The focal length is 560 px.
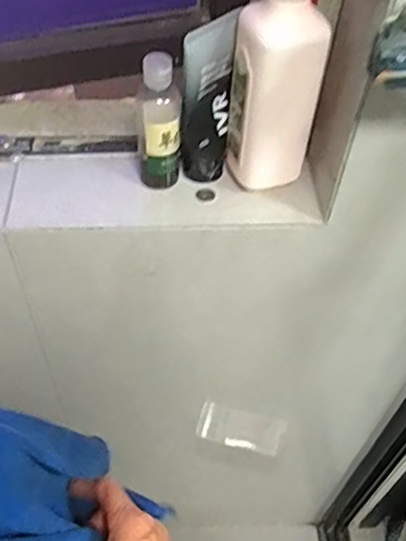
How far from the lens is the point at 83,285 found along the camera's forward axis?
22.83 inches

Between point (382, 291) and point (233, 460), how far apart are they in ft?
2.72

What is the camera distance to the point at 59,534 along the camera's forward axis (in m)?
0.37

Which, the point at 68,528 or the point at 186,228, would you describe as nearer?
the point at 68,528

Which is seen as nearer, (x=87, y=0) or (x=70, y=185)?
(x=70, y=185)

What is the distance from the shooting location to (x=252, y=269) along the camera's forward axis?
0.58 m

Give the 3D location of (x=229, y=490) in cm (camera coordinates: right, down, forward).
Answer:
(6.2, 52.1, 129.8)

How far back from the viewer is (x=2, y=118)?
26.55 inches

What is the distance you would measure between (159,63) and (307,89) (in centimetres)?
12.3

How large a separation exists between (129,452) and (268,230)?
550mm

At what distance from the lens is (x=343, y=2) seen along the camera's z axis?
0.48 metres

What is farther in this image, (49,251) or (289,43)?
(49,251)

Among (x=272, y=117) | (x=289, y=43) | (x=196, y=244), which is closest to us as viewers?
(x=289, y=43)

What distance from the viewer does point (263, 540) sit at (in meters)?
1.25

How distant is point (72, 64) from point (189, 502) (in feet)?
3.30

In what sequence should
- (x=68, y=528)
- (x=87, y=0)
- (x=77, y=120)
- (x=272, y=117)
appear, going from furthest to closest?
(x=87, y=0) > (x=77, y=120) > (x=272, y=117) > (x=68, y=528)

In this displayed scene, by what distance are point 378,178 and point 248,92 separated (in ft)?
0.44

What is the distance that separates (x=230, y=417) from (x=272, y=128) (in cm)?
96.1

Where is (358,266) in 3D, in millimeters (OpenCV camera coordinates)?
(158, -3, 581)

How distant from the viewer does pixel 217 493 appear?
1.30 m

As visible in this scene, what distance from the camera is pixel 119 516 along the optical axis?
394mm

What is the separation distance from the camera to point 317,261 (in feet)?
1.89

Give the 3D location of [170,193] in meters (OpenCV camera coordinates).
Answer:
(-0.032, -0.074, 0.555)
